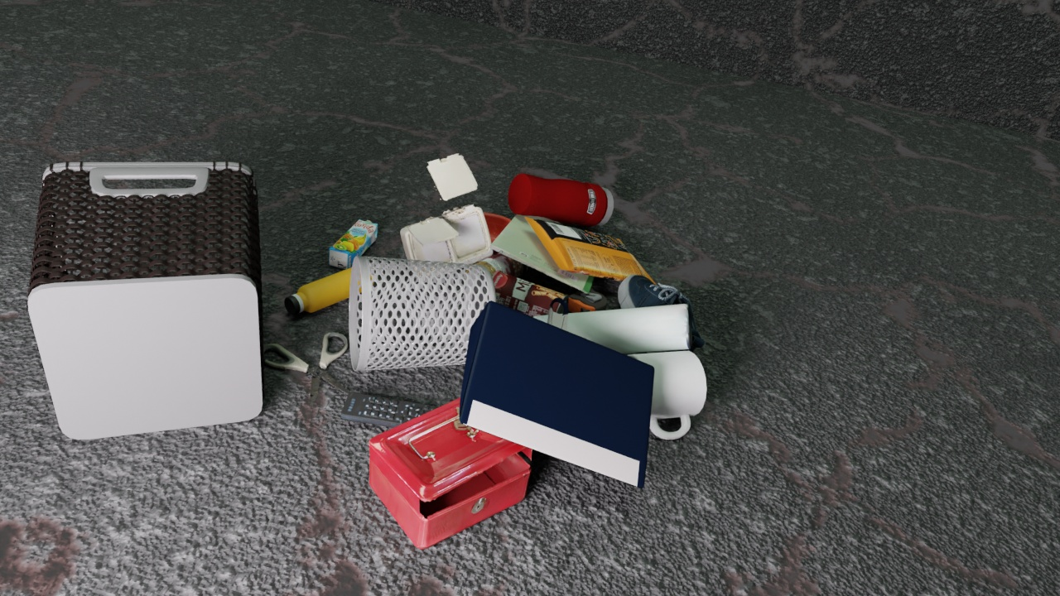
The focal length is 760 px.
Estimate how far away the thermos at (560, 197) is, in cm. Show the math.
Edges: (508, 191), (613, 209)
Physical span parallel to the image plane ≈ 20.5 cm
Span in pixels = √((613 − 508)² + (209 − 191)²) = 107 px
Distance = focal length × physical span ÷ span in pixels = 760 × 20.5 ÷ 107 = 145.6 cm
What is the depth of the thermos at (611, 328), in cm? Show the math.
Edges: (534, 317), (687, 308)
Physical span parallel to the image plane ≈ 22.3 cm
Span in pixels = √((687 − 534)² + (317 − 308)²) = 153 px
Distance = focal length × physical span ÷ span in pixels = 760 × 22.3 ÷ 153 = 110.8 cm
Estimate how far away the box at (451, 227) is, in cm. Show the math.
Edges: (455, 153), (455, 263)
Physical span parallel to the image plane ≈ 17.7 cm
Span in pixels = 263 − 153 = 110 px
Distance = focal length × physical span ÷ span in pixels = 760 × 17.7 ÷ 110 = 122.3 cm
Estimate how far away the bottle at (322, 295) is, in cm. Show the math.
Edges: (285, 307), (350, 282)
Physical span parallel to the image plane ≈ 10.8 cm
Span in pixels = √((350 − 285)² + (307 − 282)²) = 70 px
Distance = focal length × physical span ÷ span in pixels = 760 × 10.8 ÷ 70 = 117.3 cm
